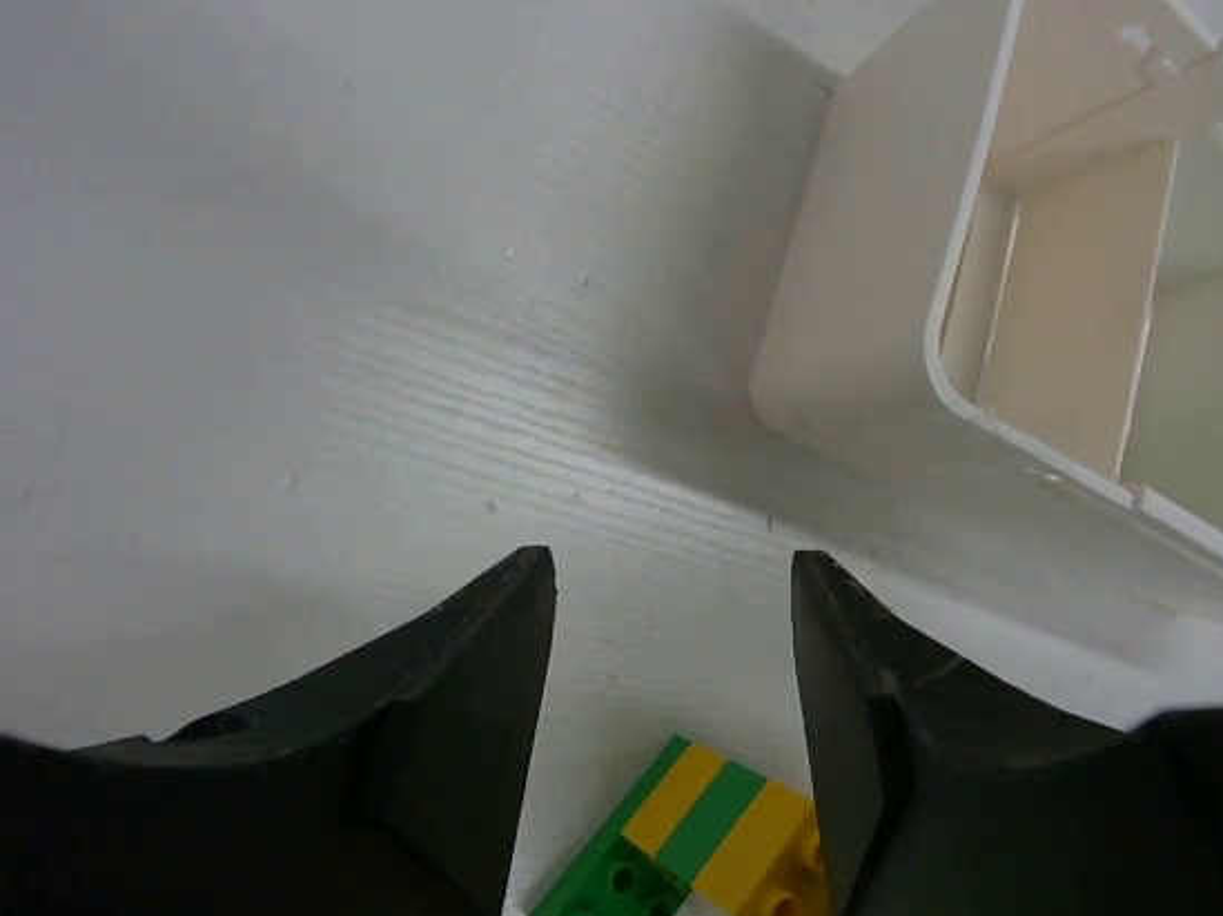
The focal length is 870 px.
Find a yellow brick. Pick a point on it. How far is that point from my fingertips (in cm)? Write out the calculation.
Where the fingertips would meet: at (683, 568), depth ≈ 14.9 cm
Yellow brick: at (656, 819), depth ≈ 22.9 cm
Forward = object depth - fingertip depth = 22.9 - 14.9 = 8.0 cm
Right of the fingertips ≈ -1.0 cm
Down from the fingertips ≈ 7.5 cm
Straight-line distance = √(forward² + right² + down²) = √(8.0² + (-1.0)² + 7.5²) = 11.0 cm
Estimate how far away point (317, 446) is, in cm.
20.7
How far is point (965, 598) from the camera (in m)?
0.32
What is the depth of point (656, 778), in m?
0.24
